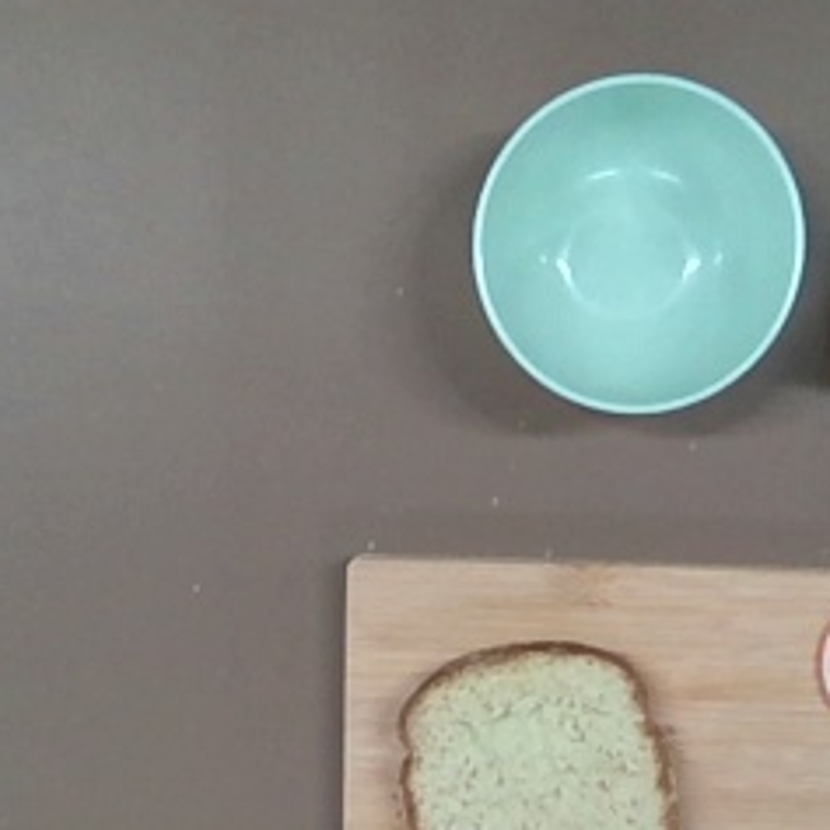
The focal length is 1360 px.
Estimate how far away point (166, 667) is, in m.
0.57
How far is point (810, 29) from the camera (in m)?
0.53
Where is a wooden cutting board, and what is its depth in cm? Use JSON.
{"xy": [789, 800], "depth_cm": 56.3}
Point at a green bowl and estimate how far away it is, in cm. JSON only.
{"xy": [642, 204], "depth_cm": 52.4}
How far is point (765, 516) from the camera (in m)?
0.56
